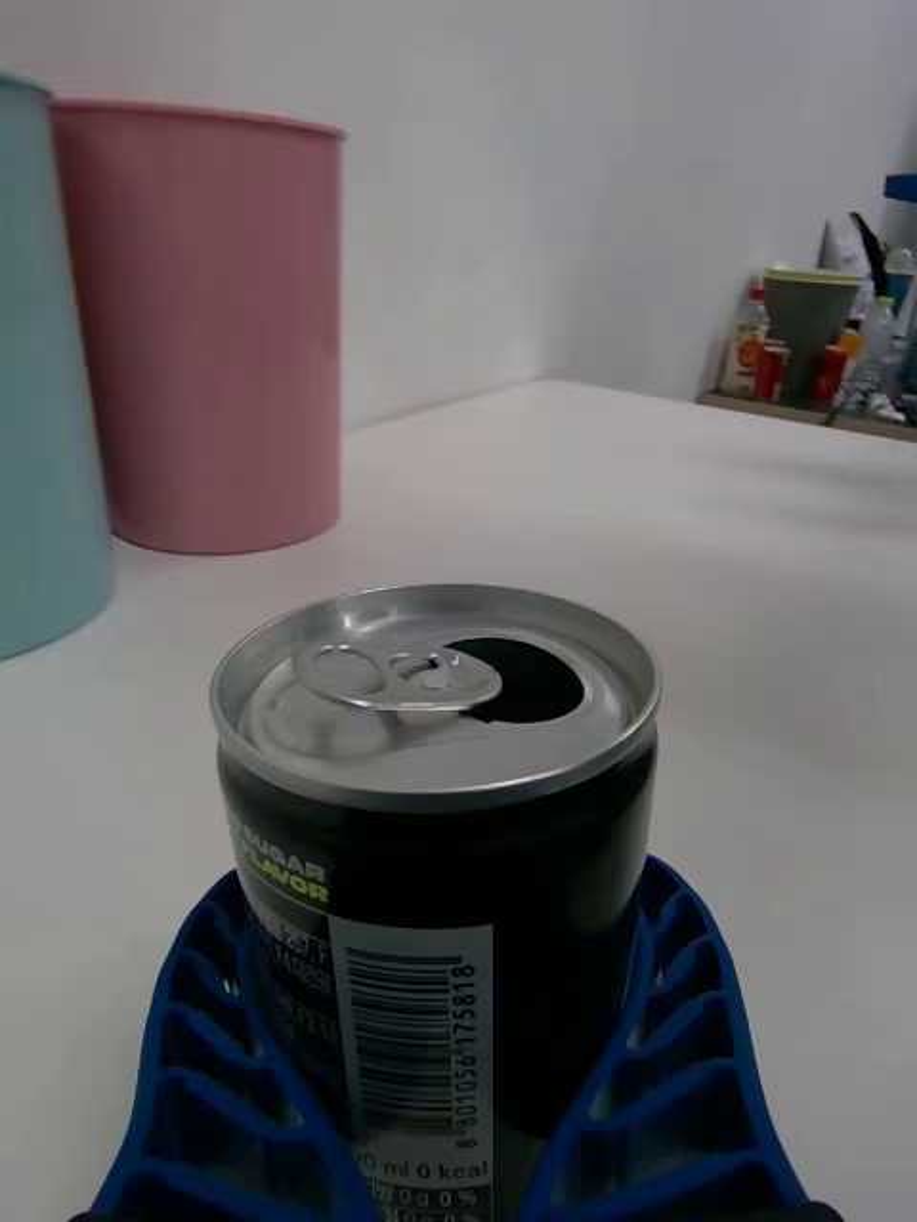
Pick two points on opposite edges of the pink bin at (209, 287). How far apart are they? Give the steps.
Physical span: about 21.8 cm
Opposite edges: (195, 550), (197, 111)
Span in pixels = sqrt((197 - 195)^2 + (550 - 111)^2) = 439 px
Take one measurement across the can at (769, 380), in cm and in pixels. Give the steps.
Physical span: about 12.0 cm
Opposite edges: (765, 401), (777, 342)
Span in pixels = sqrt((777 - 765)^2 + (401 - 342)^2) = 60 px
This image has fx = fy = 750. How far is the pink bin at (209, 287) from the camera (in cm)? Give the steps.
Depth = focal length * physical span / span in pixels = 750 * 21.8 / 439 = 37.2 cm
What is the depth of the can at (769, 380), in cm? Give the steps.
Depth = focal length * physical span / span in pixels = 750 * 12.0 / 60 = 150.0 cm
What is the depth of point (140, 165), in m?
0.344
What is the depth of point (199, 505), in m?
0.425
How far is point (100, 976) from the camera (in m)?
0.201
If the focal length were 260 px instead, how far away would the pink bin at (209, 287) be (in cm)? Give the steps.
Depth = focal length * physical span / span in pixels = 260 * 21.8 / 439 = 12.9 cm
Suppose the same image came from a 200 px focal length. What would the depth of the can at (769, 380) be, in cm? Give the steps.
Depth = focal length * physical span / span in pixels = 200 * 12.0 / 60 = 40.0 cm
